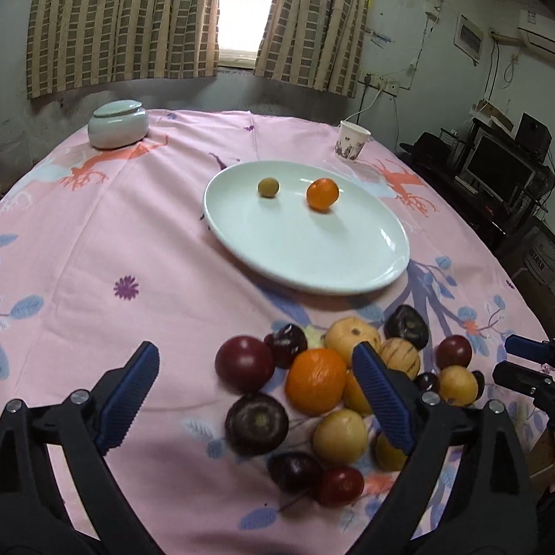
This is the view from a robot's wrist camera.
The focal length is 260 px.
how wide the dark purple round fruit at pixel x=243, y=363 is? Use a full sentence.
The real width of the dark purple round fruit at pixel x=243, y=363 is roughly 3.8 cm.

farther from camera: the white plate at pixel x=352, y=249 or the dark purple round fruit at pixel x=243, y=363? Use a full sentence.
In this photo, of the white plate at pixel x=352, y=249 and the dark purple round fruit at pixel x=243, y=363, the more distant one is the white plate.

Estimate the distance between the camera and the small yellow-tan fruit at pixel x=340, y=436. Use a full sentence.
The camera sees the small yellow-tan fruit at pixel x=340, y=436 at a depth of 13.0 cm.

